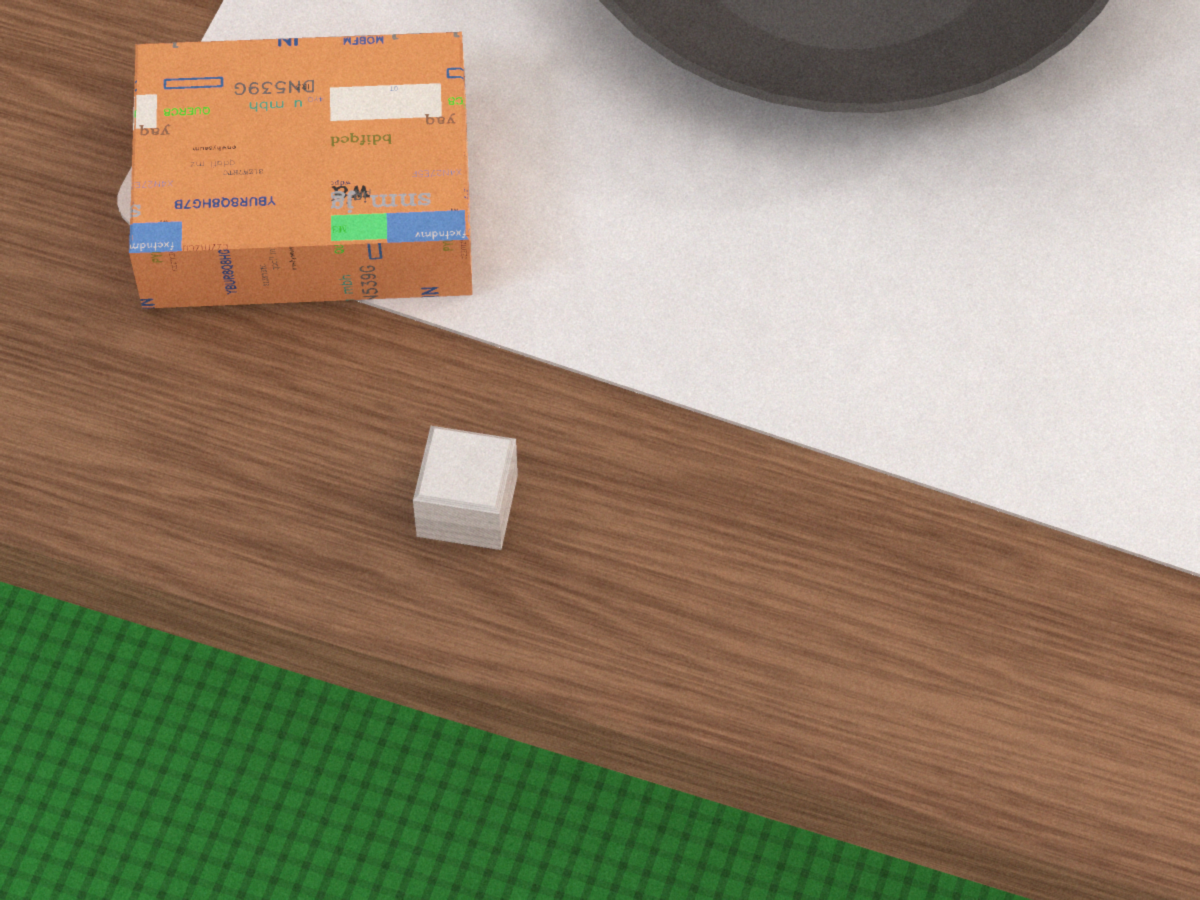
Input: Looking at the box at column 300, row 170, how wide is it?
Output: 8.6 cm
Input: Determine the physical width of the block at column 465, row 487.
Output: 2.3 cm
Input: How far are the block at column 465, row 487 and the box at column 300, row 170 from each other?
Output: 9.9 cm
